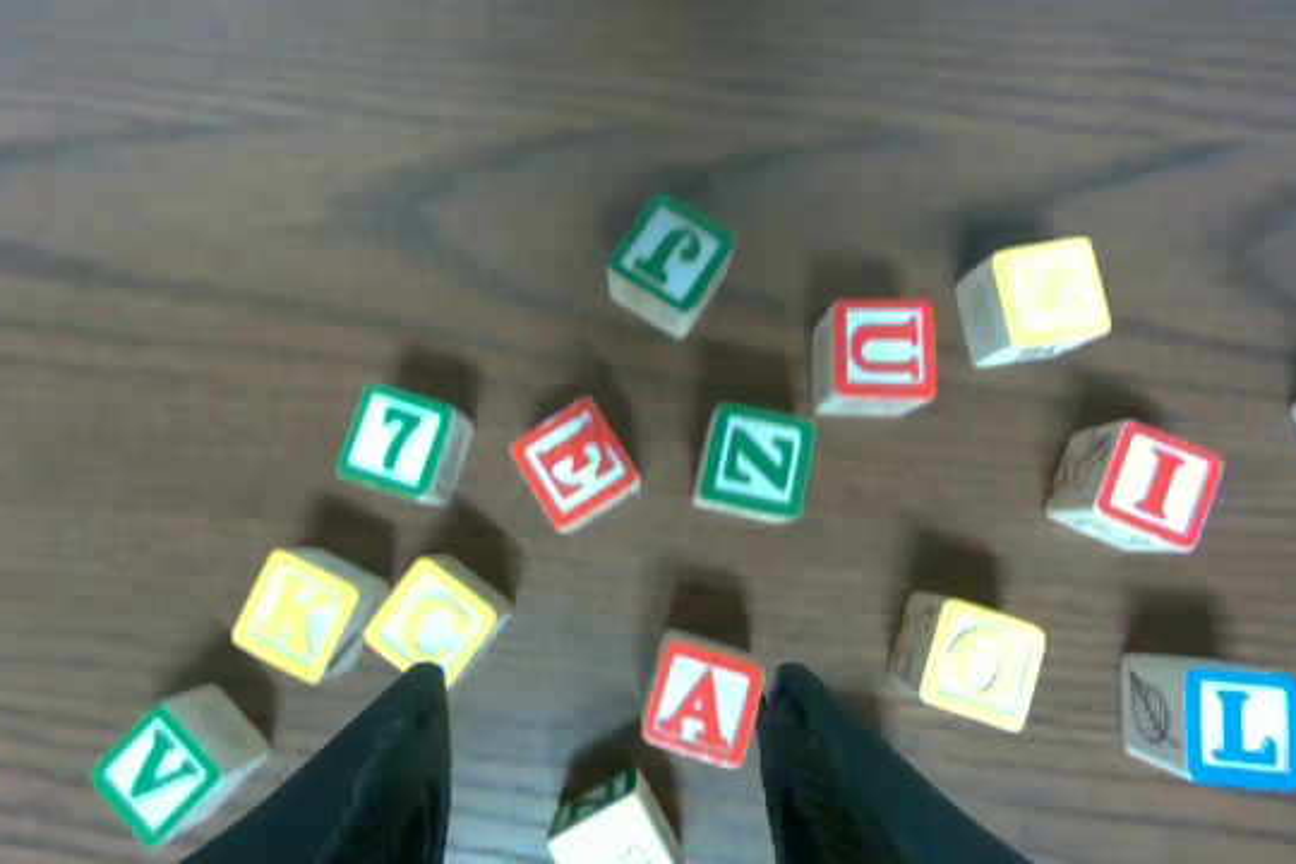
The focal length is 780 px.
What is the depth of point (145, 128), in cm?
29.0
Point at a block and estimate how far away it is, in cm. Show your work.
Pixel: (1033, 303)
Endpoints: (1018, 248), (1045, 357)
Size in the image = sqrt((1045 - 1018)**2 + (357 - 248)**2) = 112 px
Actual size ~ 3.4 cm
Distance from the camera = focal length * actual size / size in the image = 780 * 3.4 / 112 = 23.7 cm
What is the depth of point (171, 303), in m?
0.279
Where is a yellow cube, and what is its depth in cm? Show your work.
Pixel: (435, 625)
Endpoints: (401, 668), (473, 575)
Size in the image = sqrt((473 - 401)**2 + (668 - 575)**2) = 118 px
Actual size ~ 3.3 cm
Distance from the camera = focal length * actual size / size in the image = 780 * 3.3 / 118 = 21.8 cm
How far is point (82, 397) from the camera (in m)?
0.275
